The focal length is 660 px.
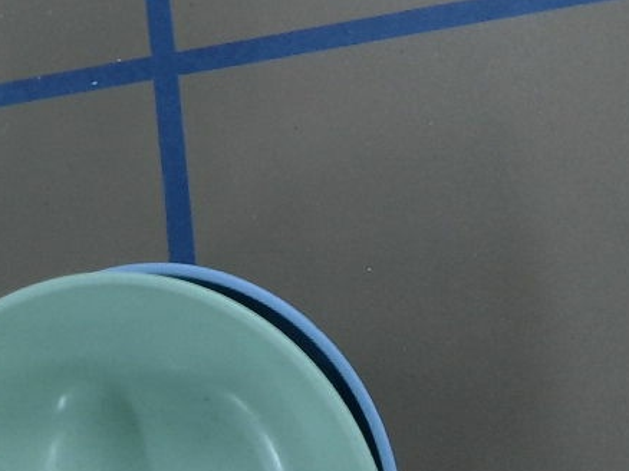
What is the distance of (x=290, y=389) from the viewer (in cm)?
19.0

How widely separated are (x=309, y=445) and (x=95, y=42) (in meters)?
0.178

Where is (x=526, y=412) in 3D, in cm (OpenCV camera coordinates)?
(7.3, 6.1, 22.9)

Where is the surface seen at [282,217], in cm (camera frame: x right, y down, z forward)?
(-1.2, -0.7, 24.8)

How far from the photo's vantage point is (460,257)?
23.8cm

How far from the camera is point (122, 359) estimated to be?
0.197 metres

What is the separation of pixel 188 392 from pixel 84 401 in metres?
0.031

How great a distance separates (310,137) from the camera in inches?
9.84

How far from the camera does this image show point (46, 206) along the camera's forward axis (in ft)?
0.854

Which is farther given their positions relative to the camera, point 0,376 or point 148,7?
point 148,7

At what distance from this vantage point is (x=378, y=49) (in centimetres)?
25.0

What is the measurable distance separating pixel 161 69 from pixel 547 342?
0.178 meters

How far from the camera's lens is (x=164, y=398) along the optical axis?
0.204 m

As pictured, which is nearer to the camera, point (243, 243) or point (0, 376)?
point (0, 376)

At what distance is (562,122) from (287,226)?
0.107 m

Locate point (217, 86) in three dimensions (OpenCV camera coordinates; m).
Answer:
(-0.038, -0.058, 0.257)

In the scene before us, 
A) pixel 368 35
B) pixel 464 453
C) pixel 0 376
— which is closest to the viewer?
pixel 0 376

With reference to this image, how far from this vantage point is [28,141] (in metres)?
0.264

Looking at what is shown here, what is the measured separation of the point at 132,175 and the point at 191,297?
0.305 ft

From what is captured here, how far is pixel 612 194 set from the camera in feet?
0.765

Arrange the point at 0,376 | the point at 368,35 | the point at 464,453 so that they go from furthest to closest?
the point at 368,35 → the point at 464,453 → the point at 0,376

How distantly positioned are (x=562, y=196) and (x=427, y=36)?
7.8 centimetres
